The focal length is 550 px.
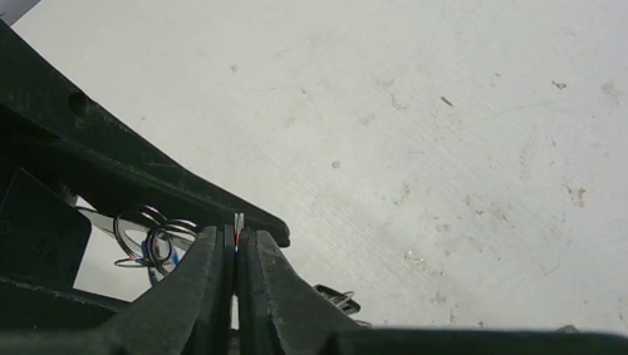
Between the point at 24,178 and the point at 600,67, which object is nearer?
the point at 24,178

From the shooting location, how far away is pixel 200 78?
511 millimetres

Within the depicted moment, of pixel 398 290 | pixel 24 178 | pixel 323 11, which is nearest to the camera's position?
pixel 24 178

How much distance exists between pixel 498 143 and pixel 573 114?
66mm

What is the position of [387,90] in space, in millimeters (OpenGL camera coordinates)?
(63, 77, -494)

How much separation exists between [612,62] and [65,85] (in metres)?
0.473

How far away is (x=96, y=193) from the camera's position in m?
0.169

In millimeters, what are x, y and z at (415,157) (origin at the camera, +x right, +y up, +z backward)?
(83, 17, -472)

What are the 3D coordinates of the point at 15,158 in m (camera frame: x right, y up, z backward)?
(-0.091, 0.006, -0.156)

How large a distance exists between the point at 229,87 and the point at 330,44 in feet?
0.338

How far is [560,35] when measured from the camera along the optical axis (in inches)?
19.71

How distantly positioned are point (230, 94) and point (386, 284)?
0.219 meters

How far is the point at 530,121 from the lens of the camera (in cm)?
47.7

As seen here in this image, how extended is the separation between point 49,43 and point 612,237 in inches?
21.31

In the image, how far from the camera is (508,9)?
0.513m

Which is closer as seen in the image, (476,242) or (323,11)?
(476,242)

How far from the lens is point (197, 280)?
10.0 centimetres

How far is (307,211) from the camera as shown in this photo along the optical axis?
462 mm

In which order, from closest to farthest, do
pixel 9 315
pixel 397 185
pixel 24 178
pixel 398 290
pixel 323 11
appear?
pixel 9 315 < pixel 24 178 < pixel 398 290 < pixel 397 185 < pixel 323 11

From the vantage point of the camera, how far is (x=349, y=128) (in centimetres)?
48.4

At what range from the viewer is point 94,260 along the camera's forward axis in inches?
18.02

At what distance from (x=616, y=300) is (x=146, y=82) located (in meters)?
0.432

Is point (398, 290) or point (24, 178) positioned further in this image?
point (398, 290)
